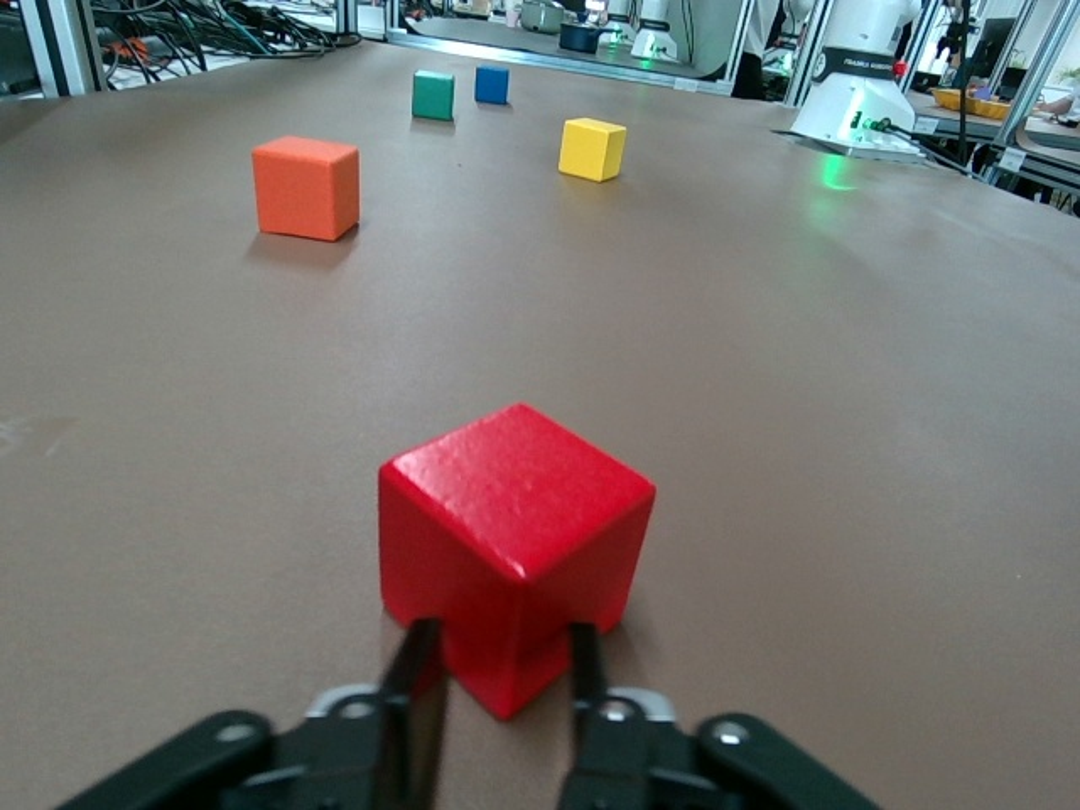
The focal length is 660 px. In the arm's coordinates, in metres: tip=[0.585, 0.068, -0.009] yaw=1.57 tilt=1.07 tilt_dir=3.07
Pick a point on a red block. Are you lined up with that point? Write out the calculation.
Red block: at (512, 523)
Where the gripper would land if lowered vertically: (504, 659)
Offset right in the picture ≈ -0.001 m
Offset up in the picture ≈ -0.001 m
Picture right, in the arm's axes = (cos(yaw), sin(yaw)) = (cos(1.57), sin(1.57)) = (0.001, 1.000)
Picture up, in the arm's axes = (-sin(yaw), cos(yaw)) = (-1.000, 0.001)
Move = offset right × picture right + offset up × picture up = -0.001 × (0.001, 1.000) + (-0.001) × (-1.000, 0.001) = (0.001, -0.001) m
Goal = tip + move = (0.585, 0.068) + (0.001, -0.001) = (0.586, 0.067) m
Distance to move = √(0.001² + (-0.001)²) = 0.001 m
Lined up (within 0.02 m)? 0.001 < 0.02, so yes
